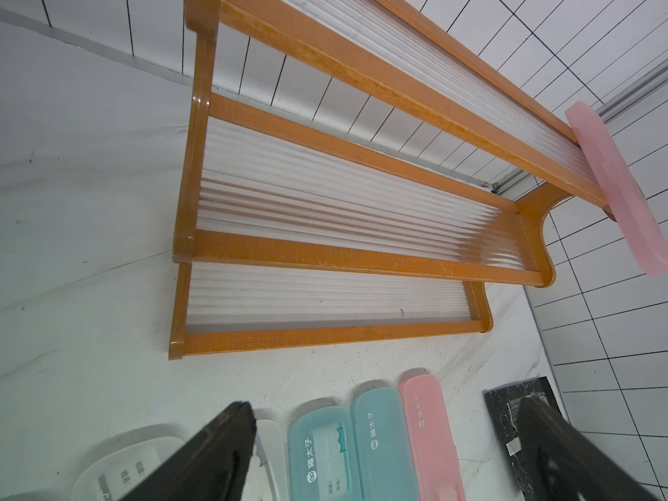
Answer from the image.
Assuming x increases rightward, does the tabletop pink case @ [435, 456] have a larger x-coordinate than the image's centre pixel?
yes
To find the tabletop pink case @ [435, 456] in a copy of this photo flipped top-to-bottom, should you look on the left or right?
right
